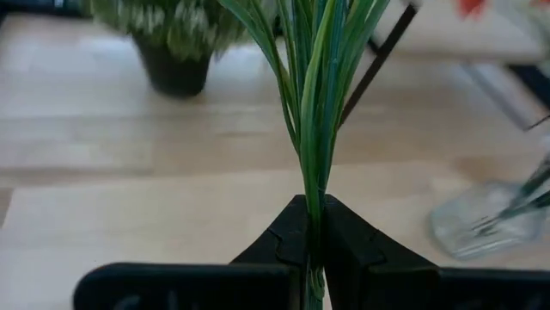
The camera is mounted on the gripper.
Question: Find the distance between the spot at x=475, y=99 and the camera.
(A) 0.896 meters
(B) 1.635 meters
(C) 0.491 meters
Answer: (C) 0.491 meters

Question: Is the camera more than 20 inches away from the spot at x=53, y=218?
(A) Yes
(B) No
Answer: (B) No

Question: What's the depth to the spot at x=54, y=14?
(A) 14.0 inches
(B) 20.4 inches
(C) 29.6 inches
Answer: (A) 14.0 inches

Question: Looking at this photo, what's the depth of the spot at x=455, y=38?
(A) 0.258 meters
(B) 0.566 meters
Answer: (A) 0.258 meters

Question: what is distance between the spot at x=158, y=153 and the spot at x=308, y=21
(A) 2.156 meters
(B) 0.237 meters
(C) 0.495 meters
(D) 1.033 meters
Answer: (B) 0.237 meters

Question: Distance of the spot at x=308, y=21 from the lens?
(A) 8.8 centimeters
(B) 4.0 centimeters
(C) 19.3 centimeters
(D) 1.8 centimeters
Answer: (A) 8.8 centimeters

